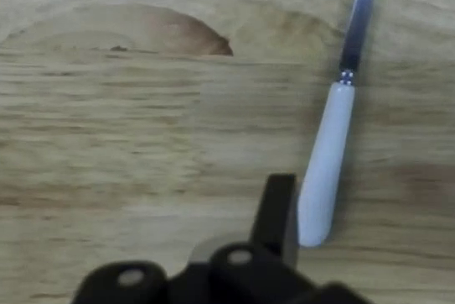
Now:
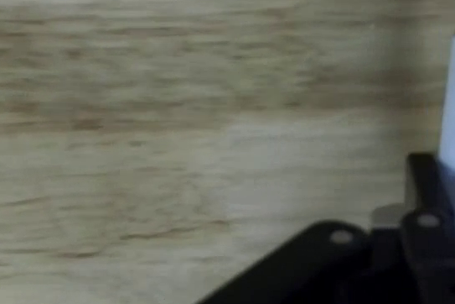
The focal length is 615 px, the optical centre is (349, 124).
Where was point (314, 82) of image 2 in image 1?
[197, 175]
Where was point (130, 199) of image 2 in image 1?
[40, 263]
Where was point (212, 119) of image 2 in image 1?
[112, 201]
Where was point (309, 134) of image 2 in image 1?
[192, 216]
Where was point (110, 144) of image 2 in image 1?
[26, 218]
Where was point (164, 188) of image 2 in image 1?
[70, 255]
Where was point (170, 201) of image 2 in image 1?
[74, 266]
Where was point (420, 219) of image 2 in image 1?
on the gripper
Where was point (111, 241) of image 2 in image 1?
[22, 298]
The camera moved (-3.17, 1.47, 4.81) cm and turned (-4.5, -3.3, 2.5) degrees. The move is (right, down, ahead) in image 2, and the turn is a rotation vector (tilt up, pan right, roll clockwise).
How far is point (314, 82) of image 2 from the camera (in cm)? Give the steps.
Same point in image 1: (197, 175)
Lens distortion: small
Without the rotation = (197, 175) rotated by (4.5, 3.3, -2.5) degrees = (236, 132)
Shift in x = 236 - 314 = -78 px
Pixels from centre = 236 - 349 = -113 px
Depth = (focal length * move right - pixels from centre * move ahead) / shift = (615 * (-3.17) - (-113) * 4.81) / (-78) = (-1949.55 - (-543.53)) / (-78) = -1406.02 / (-78) = 18.0 cm
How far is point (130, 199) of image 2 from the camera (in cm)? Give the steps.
Same point in image 1: (40, 263)
Lens distortion: small
Without the rotation = (40, 263) rotated by (4.5, 3.3, -2.5) degrees = (92, 222)
Shift in x = 92 - 130 = -38 px
Pixels from centre = 92 - 349 = -257 px
Depth = (focal length * move right - pixels from centre * move ahead) / shift = (615 * (-3.17) - (-257) * 4.81) / (-38) = (-1949.55 - (-1236.17)) / (-38) = -713.38 / (-38) = 18.8 cm
